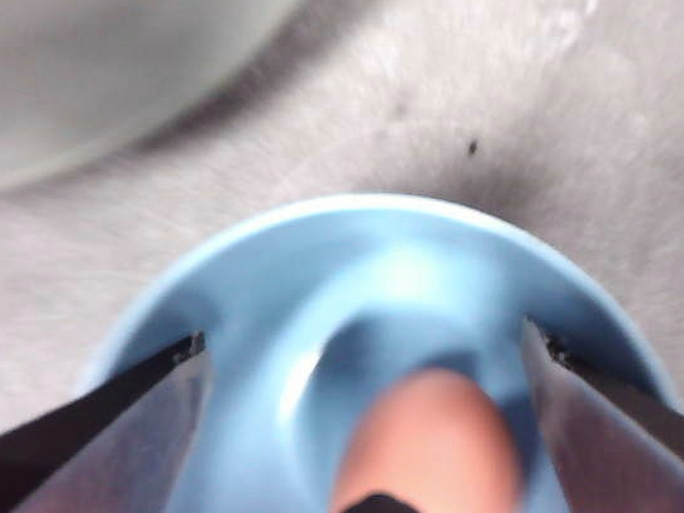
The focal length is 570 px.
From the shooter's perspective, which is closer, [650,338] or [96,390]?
[96,390]

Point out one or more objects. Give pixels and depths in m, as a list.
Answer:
- brownish egg (432,456): 0.116 m
- plate (247,316): 0.140 m

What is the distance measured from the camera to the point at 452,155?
168 mm

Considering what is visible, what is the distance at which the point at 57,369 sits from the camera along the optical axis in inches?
6.82

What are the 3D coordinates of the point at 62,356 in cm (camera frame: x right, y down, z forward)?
(-8.1, 2.9, 17.3)

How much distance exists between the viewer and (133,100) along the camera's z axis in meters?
0.14

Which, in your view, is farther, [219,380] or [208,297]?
[219,380]

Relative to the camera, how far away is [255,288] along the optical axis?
13.3cm

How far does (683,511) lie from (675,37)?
0.14 m

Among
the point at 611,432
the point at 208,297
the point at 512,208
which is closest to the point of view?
the point at 611,432

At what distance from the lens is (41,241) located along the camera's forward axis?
177 mm

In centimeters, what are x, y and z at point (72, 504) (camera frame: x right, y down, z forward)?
(-3.7, 3.4, 8.2)

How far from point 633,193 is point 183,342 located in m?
0.13

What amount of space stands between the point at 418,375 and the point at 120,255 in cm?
9.7

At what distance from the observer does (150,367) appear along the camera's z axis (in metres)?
0.11

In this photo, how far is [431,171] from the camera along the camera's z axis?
0.551ft

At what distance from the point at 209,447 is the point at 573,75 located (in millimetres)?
146

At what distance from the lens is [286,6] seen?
0.14 meters
